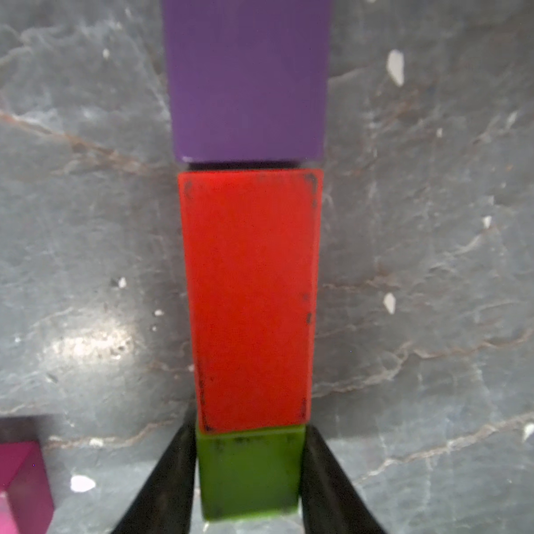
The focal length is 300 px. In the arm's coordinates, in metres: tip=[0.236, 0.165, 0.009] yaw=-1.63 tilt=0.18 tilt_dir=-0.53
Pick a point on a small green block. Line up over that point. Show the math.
Small green block: at (248, 471)
Where the gripper would land: (253, 438)
Offset right in the picture ≈ -0.002 m
Offset up in the picture ≈ 0.004 m
Picture right, in the arm's axes = (cos(yaw), sin(yaw)) = (cos(-1.63), sin(-1.63)) = (-0.059, -0.998)
Picture up, in the arm's axes = (-sin(yaw), cos(yaw)) = (0.998, -0.059)
Move = offset right * picture right + offset up * picture up = -0.002 * (-0.059, -0.998) + 0.004 * (0.998, -0.059) = (0.004, 0.002) m
Goal = tip + move = (0.236, 0.165) + (0.004, 0.002) = (0.240, 0.167) m
Distance to move = sqrt(0.004^2 + 0.002^2) = 0.004 m
Lined up already (within 0.02 m)? 0.004 < 0.02, so yes
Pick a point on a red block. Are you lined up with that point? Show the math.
Red block: at (251, 300)
Where the gripper would land: (253, 438)
Offset right in the picture ≈ -0.002 m
Offset up in the picture ≈ 0.051 m
Picture right, in the arm's axes = (cos(yaw), sin(yaw)) = (cos(-1.63), sin(-1.63)) = (-0.059, -0.998)
Picture up, in the arm's axes = (-sin(yaw), cos(yaw)) = (0.998, -0.059)
Move = offset right * picture right + offset up * picture up = -0.002 * (-0.059, -0.998) + 0.051 * (0.998, -0.059) = (0.051, -0.001) m
Goal = tip + move = (0.236, 0.165) + (0.051, -0.001) = (0.287, 0.164) m
Distance to move = sqrt(0.051^2 + (-0.001)^2) = 0.051 m
Lined up (within 0.02 m)? 0.051 >= 0.02, so no
